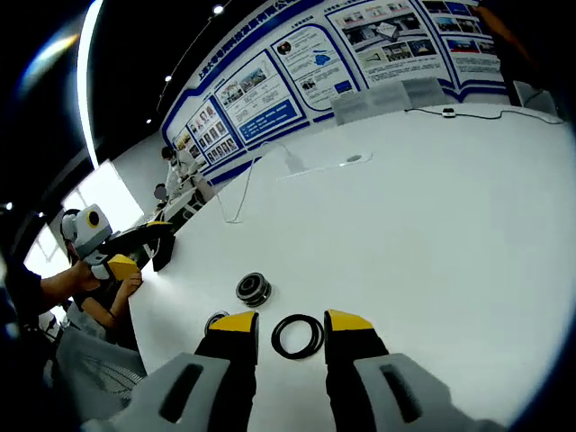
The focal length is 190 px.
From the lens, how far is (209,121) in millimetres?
2556

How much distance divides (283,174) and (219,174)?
3159 mm

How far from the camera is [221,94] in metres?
2.118

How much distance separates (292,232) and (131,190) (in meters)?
4.367

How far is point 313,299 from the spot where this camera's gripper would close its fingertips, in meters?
0.064

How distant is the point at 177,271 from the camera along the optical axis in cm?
39.7

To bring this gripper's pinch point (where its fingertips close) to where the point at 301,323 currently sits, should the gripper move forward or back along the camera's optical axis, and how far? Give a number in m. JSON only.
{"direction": "forward", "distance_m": 0.042}

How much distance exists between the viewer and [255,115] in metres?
2.225

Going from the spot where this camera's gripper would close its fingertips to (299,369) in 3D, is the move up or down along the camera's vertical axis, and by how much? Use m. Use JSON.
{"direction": "down", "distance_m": 0.062}

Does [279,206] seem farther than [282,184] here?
No

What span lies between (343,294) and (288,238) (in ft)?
0.467

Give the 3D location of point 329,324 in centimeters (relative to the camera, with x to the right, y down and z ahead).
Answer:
(2.0, 5.2, 8.7)

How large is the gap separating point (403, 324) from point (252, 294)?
159 mm

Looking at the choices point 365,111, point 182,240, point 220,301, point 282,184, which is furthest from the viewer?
point 365,111

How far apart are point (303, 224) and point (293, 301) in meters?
0.143

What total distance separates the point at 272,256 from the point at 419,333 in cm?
21.7

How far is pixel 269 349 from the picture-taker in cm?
15.5

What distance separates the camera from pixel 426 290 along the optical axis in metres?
0.129

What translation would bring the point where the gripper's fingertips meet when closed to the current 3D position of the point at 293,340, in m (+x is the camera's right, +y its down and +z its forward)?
(-0.002, 0.048, 0.029)

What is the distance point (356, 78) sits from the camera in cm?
142.5

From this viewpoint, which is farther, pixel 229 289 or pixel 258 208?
pixel 258 208

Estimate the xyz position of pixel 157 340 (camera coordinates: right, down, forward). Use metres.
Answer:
(-0.226, 0.199, 0.217)

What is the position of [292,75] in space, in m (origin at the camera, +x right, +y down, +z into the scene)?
(0.013, -1.640, 1.646)

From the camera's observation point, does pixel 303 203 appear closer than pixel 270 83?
Yes

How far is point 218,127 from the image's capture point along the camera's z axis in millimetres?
2587

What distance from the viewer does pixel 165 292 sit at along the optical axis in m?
0.342

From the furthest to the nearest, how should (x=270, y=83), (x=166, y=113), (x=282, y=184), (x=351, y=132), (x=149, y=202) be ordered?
(x=149, y=202)
(x=166, y=113)
(x=270, y=83)
(x=351, y=132)
(x=282, y=184)
